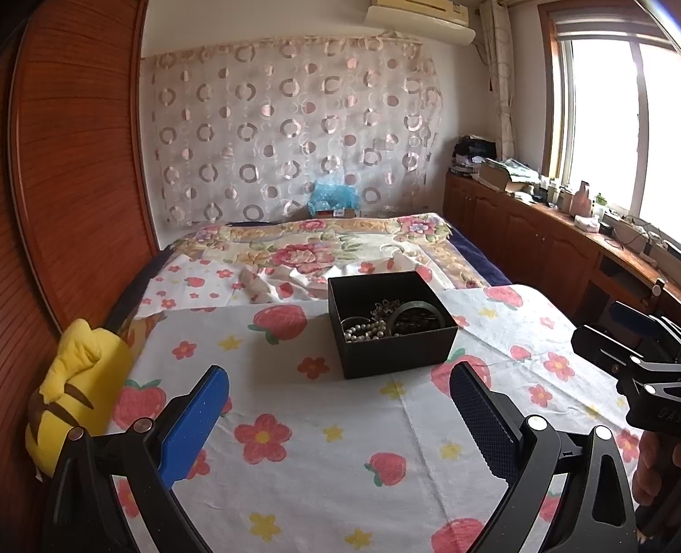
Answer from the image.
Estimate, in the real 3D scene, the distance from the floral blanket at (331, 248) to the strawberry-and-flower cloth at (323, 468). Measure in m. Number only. 1.07
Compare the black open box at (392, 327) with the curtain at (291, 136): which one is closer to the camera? black open box
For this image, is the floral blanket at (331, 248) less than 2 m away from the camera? yes
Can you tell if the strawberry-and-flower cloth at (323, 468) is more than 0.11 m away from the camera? yes
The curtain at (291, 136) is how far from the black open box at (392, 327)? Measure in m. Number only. 1.90
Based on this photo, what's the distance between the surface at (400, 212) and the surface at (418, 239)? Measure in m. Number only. 0.91
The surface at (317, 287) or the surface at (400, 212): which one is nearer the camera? surface at (317, 287)
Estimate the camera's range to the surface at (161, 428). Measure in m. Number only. 0.06
